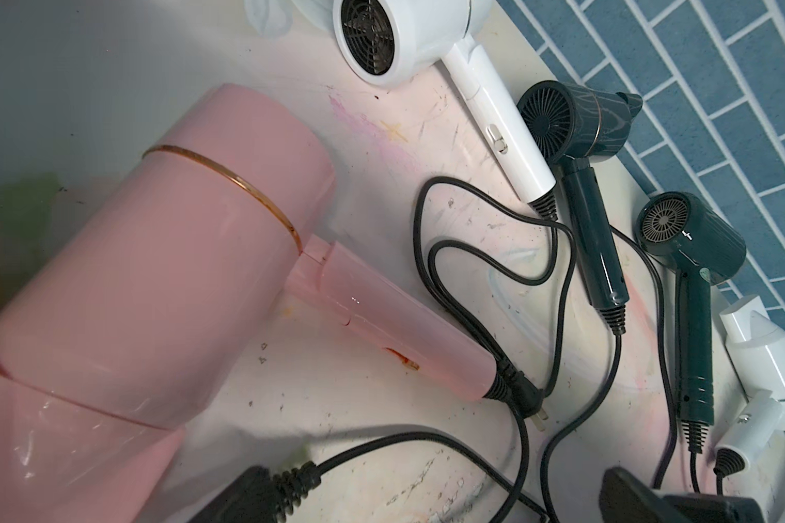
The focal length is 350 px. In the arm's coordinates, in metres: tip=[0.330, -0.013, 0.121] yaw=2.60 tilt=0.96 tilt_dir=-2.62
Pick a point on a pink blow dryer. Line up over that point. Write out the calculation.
Pink blow dryer: pixel (169, 271)
Going straight down, the gripper lands at: (320, 437)
Gap right in the picture ≈ -0.072 m
Gap up in the picture ≈ 0.056 m
Picture right, in the arm's axes = (cos(yaw), sin(yaw)) = (cos(2.60), sin(2.60)) = (-0.857, 0.516)
Picture up, in the arm's axes = (-sin(yaw), cos(yaw)) = (-0.516, -0.857)
Move = gap right × picture right + gap up × picture up = -0.072 × (-0.857, 0.516) + 0.056 × (-0.516, -0.857) = (0.033, -0.085) m
New position = tip + move = (0.330, -0.013) + (0.033, -0.085) = (0.363, -0.098) m
Length of the move = √(0.033² + (-0.085)²) = 0.091 m
Already lined up (within 0.02 m)? 0.091 ≥ 0.02, so no
